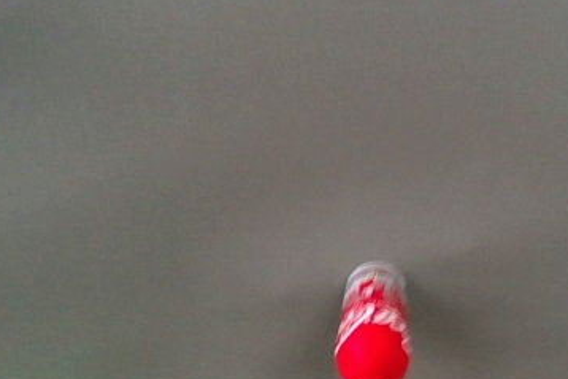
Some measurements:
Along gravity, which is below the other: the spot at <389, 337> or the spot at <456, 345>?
the spot at <456, 345>

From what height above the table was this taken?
0.480 meters

